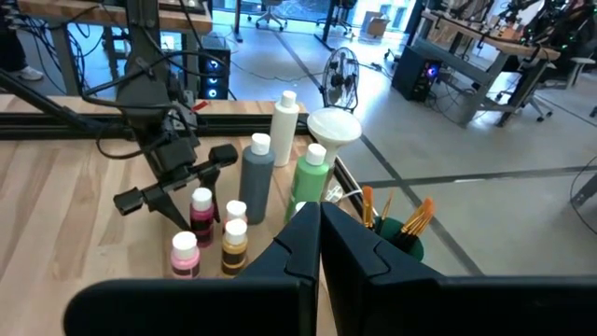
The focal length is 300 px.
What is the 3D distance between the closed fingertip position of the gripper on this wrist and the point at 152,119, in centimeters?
35.9

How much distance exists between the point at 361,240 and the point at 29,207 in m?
0.583

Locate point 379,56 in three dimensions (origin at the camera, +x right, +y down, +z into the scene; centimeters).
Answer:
(123.8, -163.5, 454.0)

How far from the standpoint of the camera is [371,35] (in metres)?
5.110

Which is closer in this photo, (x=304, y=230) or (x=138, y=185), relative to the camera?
(x=304, y=230)

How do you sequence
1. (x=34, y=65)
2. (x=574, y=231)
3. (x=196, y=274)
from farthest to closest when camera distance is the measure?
1. (x=34, y=65)
2. (x=574, y=231)
3. (x=196, y=274)

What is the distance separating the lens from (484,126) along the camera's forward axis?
3.185 m

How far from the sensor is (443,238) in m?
1.766

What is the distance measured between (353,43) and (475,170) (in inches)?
125.93

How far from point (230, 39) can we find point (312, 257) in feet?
14.096

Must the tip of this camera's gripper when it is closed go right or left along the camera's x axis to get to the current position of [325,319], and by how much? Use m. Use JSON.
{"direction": "right", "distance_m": 0.028}

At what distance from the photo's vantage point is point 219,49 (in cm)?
224.8

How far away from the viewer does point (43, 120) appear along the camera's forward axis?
612mm

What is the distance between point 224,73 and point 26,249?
6.642 ft

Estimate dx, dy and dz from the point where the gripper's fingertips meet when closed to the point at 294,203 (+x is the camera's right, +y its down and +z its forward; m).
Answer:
(-0.014, 0.041, 0.377)

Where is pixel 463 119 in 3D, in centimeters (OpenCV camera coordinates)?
(171.5, -46.9, 310.7)

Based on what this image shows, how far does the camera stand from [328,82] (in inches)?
98.69

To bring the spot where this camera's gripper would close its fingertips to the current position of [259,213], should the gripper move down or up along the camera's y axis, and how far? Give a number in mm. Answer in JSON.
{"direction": "down", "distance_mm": 61}

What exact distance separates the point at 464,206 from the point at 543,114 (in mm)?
2538

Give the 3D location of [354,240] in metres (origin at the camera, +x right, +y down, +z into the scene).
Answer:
(0.014, 0.019, 0.075)

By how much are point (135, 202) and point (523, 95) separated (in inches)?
154.33

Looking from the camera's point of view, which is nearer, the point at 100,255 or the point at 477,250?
the point at 100,255

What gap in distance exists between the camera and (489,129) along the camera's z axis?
3.138 metres

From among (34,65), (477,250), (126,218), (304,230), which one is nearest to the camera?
(304,230)

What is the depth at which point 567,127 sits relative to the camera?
3.544 metres

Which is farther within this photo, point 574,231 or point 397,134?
point 397,134

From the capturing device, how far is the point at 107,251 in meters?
0.432
